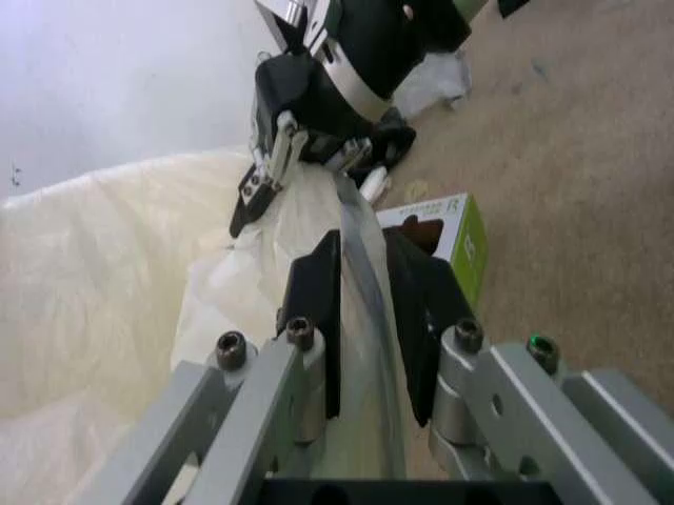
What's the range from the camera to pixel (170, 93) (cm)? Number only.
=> 49.8
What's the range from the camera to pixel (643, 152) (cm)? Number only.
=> 53.2
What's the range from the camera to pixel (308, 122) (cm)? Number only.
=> 20.2
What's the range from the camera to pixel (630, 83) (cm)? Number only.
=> 62.5
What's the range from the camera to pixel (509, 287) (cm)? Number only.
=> 54.8
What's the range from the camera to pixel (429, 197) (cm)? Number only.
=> 80.8
